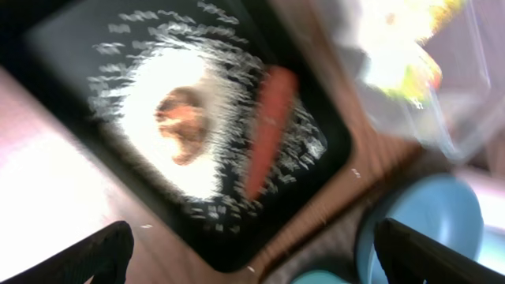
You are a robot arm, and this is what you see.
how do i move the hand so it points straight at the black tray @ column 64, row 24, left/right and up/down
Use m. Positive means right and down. -0.147, -0.068
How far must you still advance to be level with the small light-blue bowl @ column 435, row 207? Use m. 0.224
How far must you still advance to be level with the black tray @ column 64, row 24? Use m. 0.146
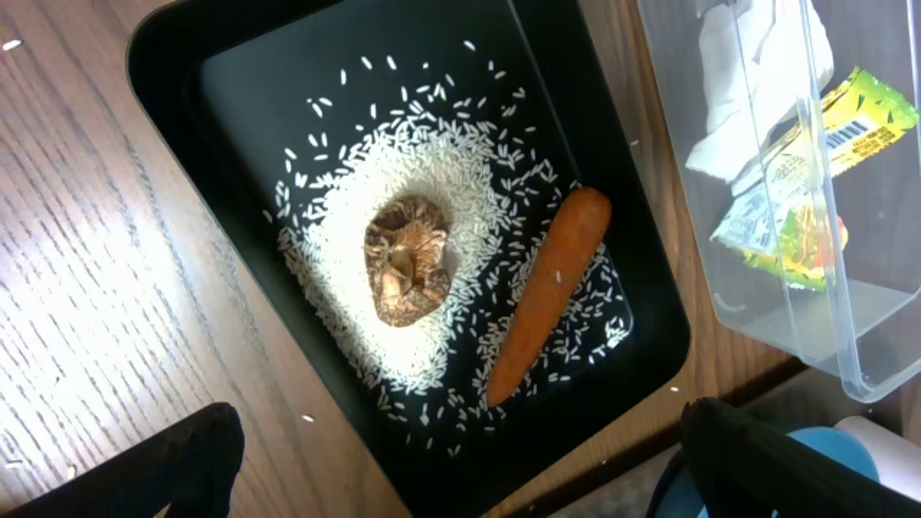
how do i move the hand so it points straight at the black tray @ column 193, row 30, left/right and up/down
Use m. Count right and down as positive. -0.108, -0.073
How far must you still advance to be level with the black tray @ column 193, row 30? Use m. 0.136
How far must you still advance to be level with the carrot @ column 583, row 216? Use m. 0.165
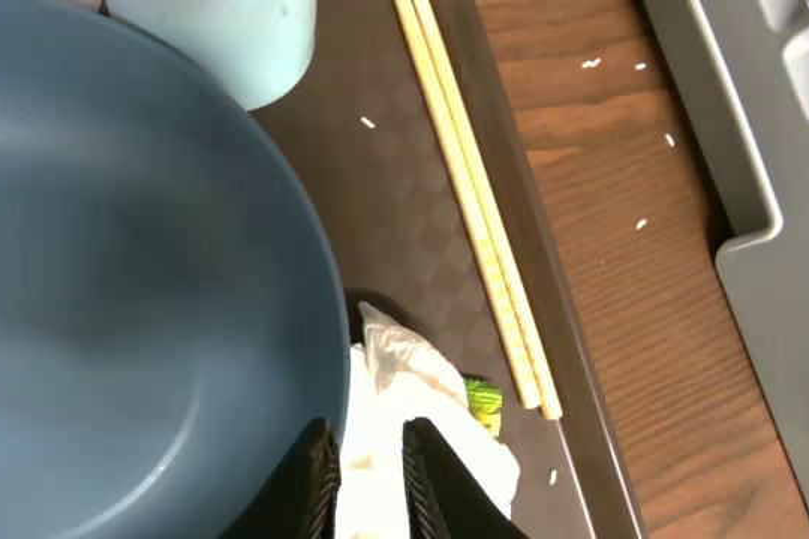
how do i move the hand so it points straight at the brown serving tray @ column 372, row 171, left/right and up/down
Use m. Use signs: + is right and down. +0.001, -0.022
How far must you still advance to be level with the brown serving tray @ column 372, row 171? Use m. 0.122
